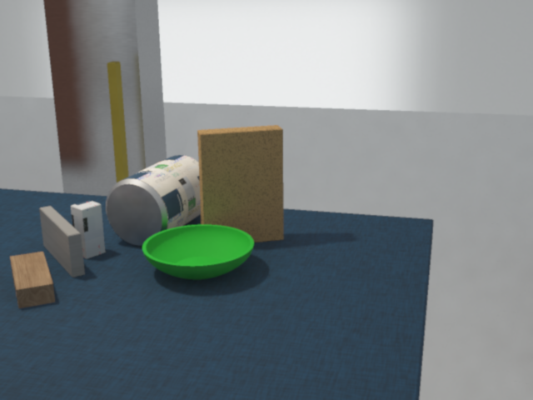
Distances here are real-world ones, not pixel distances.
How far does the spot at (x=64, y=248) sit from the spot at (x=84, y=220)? roughly 38 millimeters
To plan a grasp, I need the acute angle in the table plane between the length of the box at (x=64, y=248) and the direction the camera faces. roughly 32°
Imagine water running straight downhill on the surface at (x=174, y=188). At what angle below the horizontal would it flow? roughly 54°
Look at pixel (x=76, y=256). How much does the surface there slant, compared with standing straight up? roughly 0°
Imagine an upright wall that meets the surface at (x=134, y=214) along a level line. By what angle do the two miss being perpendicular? roughly 90°
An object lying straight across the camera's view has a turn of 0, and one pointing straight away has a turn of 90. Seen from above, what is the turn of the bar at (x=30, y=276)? roughly 67°
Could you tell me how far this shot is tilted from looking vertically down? roughly 72°
